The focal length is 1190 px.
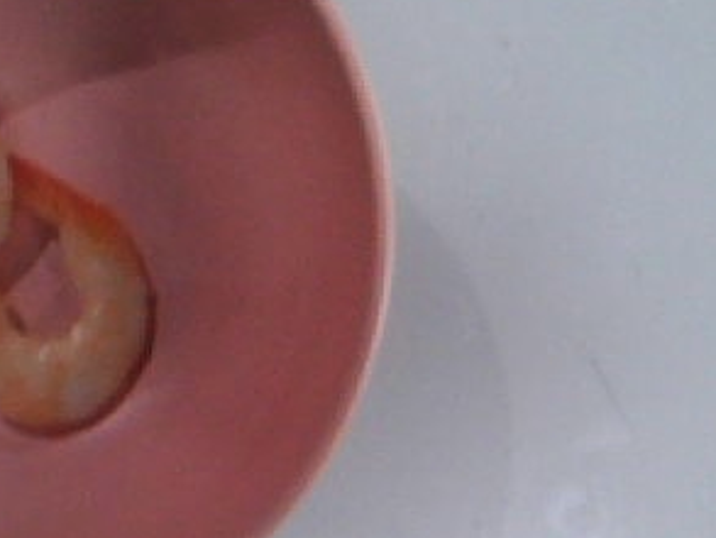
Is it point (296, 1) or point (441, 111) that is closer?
point (296, 1)

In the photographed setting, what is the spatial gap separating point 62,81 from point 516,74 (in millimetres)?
93

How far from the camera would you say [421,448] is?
0.812 ft

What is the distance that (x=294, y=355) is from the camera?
0.214 meters

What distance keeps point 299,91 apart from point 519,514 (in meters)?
0.098

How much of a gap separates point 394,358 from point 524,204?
0.137 ft

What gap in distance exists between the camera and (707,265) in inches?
9.75

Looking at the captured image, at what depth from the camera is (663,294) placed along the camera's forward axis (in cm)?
24.7

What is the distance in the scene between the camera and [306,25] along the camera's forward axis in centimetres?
20.5

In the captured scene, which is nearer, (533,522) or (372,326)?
(372,326)

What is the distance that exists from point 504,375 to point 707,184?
57 millimetres

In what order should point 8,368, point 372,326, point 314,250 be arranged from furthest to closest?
point 8,368 > point 314,250 > point 372,326

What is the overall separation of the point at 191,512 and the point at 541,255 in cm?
9.1

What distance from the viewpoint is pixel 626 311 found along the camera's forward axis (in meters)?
0.247

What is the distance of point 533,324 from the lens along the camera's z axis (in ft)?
0.814

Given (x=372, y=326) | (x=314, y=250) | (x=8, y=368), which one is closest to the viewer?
(x=372, y=326)

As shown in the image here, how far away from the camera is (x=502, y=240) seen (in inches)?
9.81

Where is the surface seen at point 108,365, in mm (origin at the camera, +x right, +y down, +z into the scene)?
(-50, 19, 239)

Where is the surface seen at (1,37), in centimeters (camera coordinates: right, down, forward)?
(-7.0, -4.5, 23.8)

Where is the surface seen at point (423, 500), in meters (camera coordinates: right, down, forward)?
(0.014, 0.048, 0.247)

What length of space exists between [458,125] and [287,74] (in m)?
0.047

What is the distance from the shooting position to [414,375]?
24.9 cm

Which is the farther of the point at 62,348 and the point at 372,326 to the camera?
the point at 62,348
